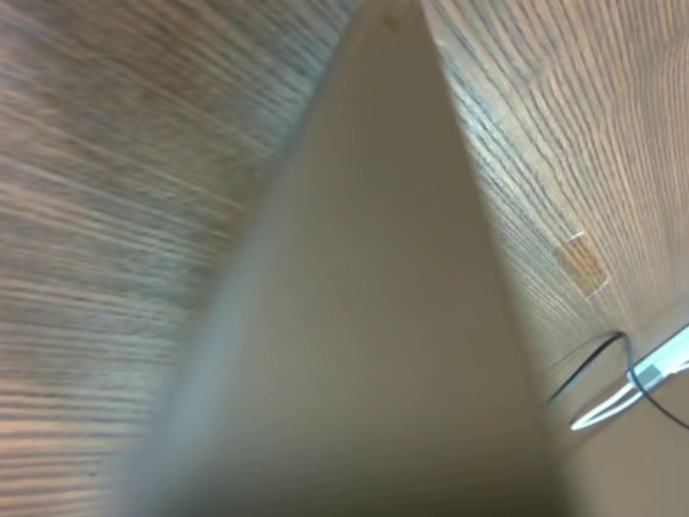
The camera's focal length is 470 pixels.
Comparing the surface at (127, 466) with the surface at (144, 105), the object at greater depth is the surface at (127, 466).
In the real scene, the surface at (576, 249) and the surface at (91, 145) are separated by 19.8cm, point to point.
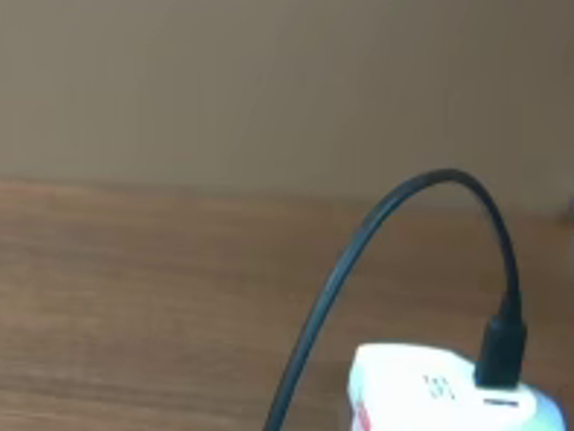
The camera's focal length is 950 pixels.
Comparing the surface at (546, 39) with the surface at (13, 310), the object at greater depth is the surface at (546, 39).
In the real scene, the surface at (403, 406) and the surface at (546, 39) are separated by 33.6cm, point to point.
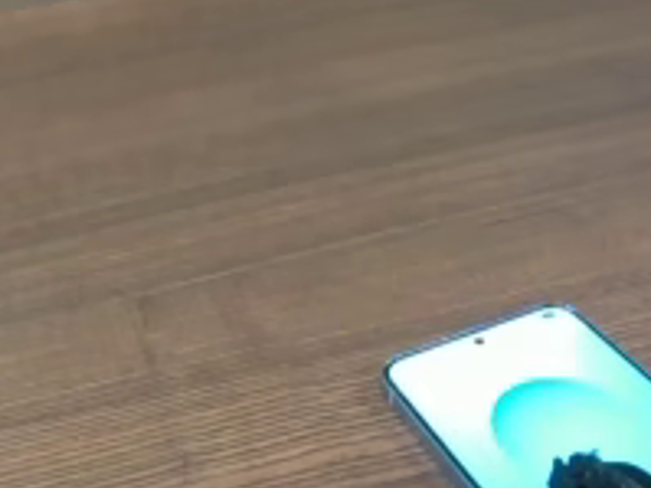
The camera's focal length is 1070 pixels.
Comparing the surface at (456, 325) with the surface at (201, 158), the object at greater depth is the surface at (201, 158).
In the real scene, the surface at (273, 198) and the surface at (633, 234) are separated by 13.2cm, point to point.
